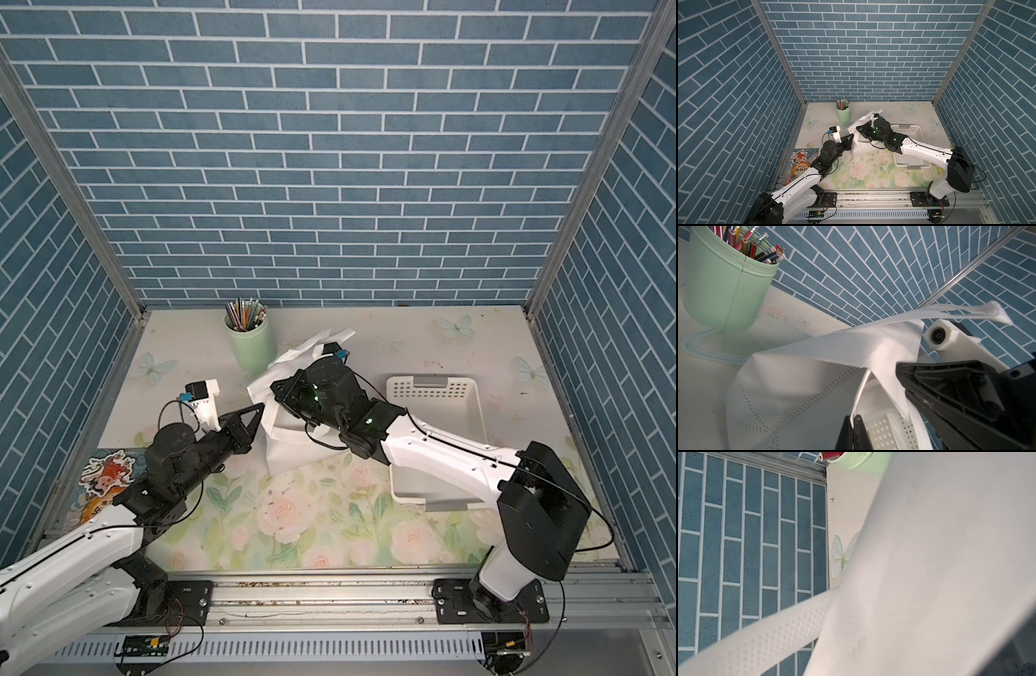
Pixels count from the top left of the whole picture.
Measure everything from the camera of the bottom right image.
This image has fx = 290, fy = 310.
> Please report the distance between the lens and the spot at (820, 541).
A) 16.2 inches B) 28.6 inches
B)
> the spot at (806, 454) further than 40 inches from cam
A) Yes B) No
B)
> How distant is the spot at (820, 541) from the spot at (700, 606)?
A) 25.2 inches B) 101.8 inches C) 12.5 inches D) 50.6 inches
C)
